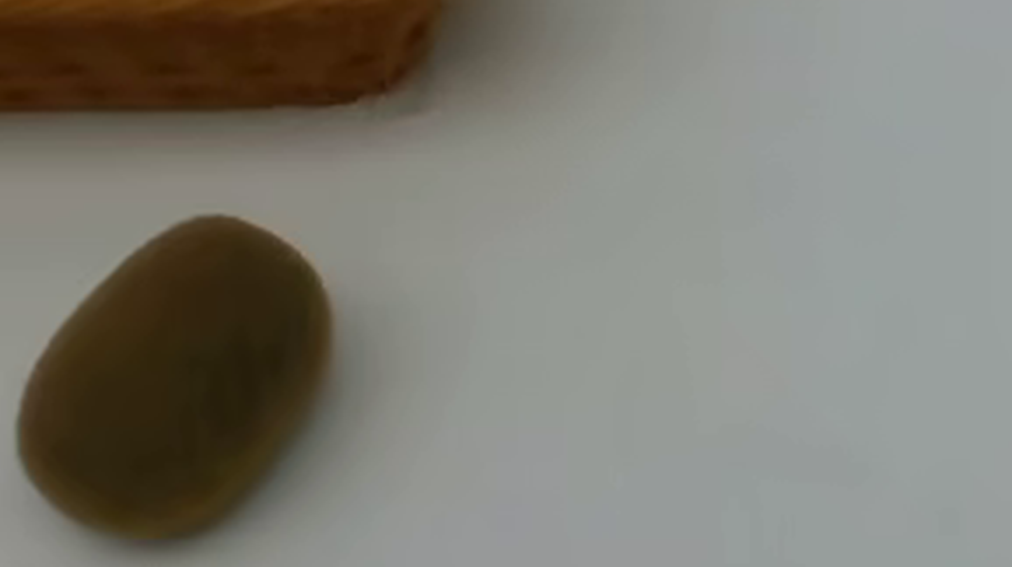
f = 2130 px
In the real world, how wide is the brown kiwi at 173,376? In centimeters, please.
7.8 cm
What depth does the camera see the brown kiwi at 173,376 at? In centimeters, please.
45.5 cm
